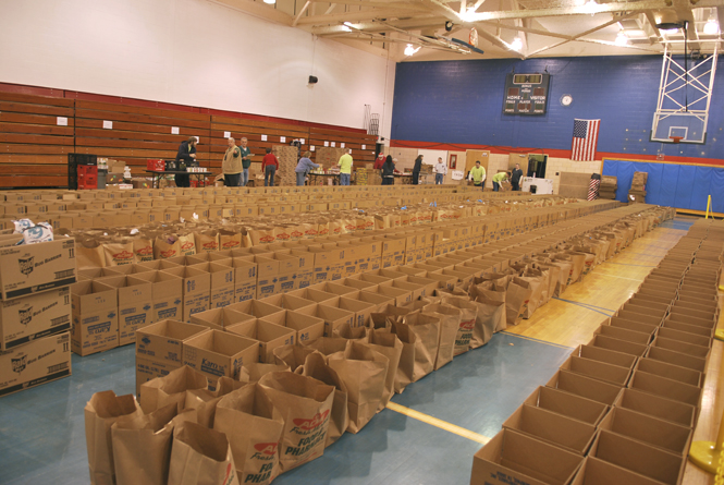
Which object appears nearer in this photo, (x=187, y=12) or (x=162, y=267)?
(x=162, y=267)

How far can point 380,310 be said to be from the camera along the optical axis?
3604 millimetres

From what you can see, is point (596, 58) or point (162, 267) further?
point (596, 58)

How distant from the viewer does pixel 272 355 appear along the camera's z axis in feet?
8.81

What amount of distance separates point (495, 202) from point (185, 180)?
26.9ft

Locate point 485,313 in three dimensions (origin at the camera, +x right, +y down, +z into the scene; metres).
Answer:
(1.10, 0.63, 4.23)

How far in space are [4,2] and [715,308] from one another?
1464 centimetres

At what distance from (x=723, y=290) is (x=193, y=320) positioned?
6.67 m

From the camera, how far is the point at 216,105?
16.2 m

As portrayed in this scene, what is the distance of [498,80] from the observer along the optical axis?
23.4 m

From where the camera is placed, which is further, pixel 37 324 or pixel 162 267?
pixel 162 267

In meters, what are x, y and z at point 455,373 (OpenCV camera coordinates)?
(0.74, 1.03, 3.73)

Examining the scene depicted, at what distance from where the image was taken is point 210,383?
261 centimetres

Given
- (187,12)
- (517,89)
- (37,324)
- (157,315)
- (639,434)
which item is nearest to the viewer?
(639,434)

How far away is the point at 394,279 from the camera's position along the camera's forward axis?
4.37 meters

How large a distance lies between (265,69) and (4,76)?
847cm

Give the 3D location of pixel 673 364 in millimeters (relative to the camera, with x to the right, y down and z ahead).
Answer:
(1910, 748, 2893)

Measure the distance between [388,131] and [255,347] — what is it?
24537 millimetres

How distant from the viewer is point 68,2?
39.4 feet

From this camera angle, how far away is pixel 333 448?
2594mm

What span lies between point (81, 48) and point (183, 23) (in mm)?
3365

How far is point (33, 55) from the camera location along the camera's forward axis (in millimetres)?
11656

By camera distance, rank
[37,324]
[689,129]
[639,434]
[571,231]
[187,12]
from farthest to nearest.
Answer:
1. [689,129]
2. [187,12]
3. [571,231]
4. [37,324]
5. [639,434]
